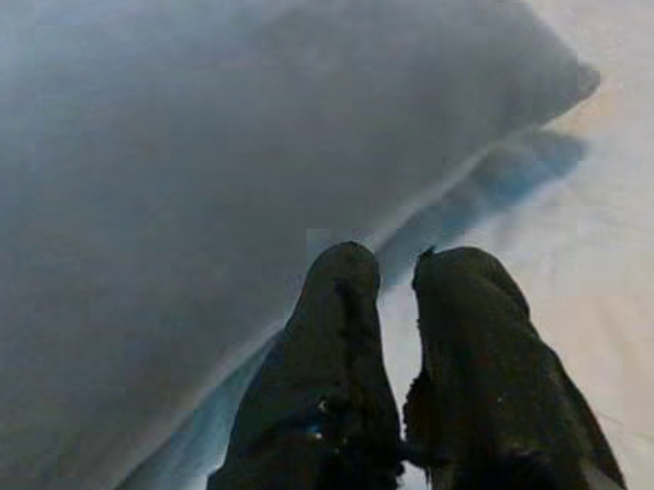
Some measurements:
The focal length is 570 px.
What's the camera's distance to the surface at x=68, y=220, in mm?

168 mm

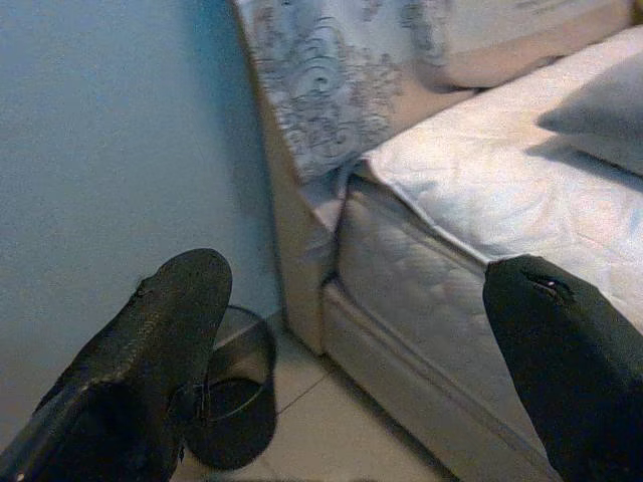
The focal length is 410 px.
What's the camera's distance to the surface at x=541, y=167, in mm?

570 mm

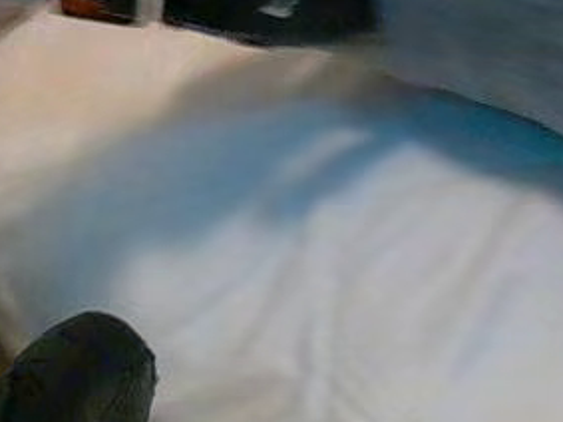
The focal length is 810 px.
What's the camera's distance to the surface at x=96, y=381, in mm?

85 mm

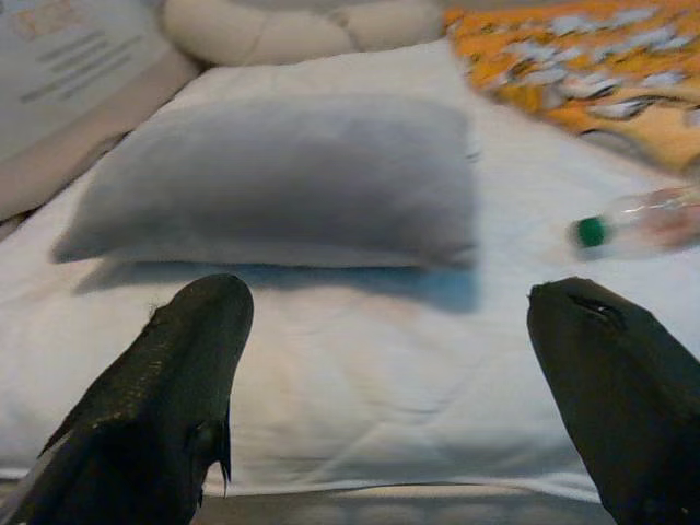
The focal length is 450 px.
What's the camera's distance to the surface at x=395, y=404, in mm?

347 mm

